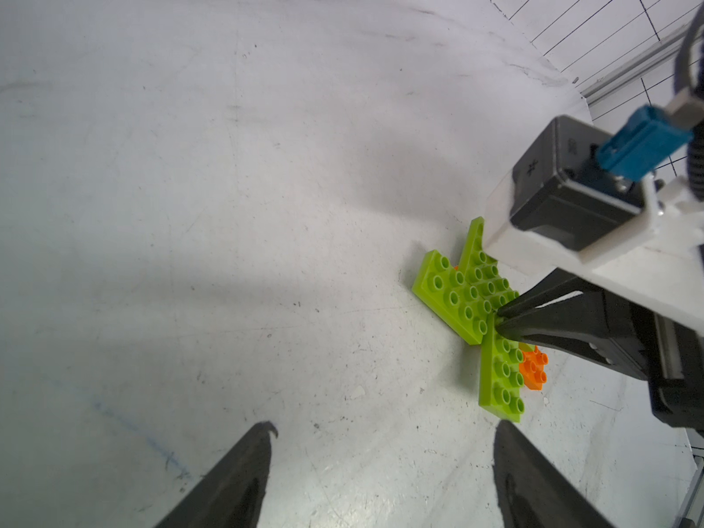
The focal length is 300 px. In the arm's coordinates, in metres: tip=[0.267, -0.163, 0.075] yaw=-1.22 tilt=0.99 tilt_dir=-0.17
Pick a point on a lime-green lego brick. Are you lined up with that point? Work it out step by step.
Lime-green lego brick: pixel (451, 298)
Going straight down, the gripper lands at: (291, 415)
Error right in the picture: about 0.096 m
Error up in the picture: about 0.063 m
Picture right, in the arm's axes = (cos(yaw), sin(yaw)) = (cos(-1.22), sin(-1.22)) = (0.344, -0.939)
Picture up, in the arm's axes = (-sin(yaw), cos(yaw)) = (0.939, 0.344)
Move = error right * picture right + error up * picture up = 0.096 * (0.344, -0.939) + 0.063 * (0.939, 0.344) = (0.092, -0.068) m
Target = tip + move = (0.267, -0.163) + (0.092, -0.068) = (0.359, -0.231) m
Length of the move = sqrt(0.092^2 + (-0.068)^2) = 0.114 m
Lined up (within 0.02 m)? 0.114 >= 0.02, so no
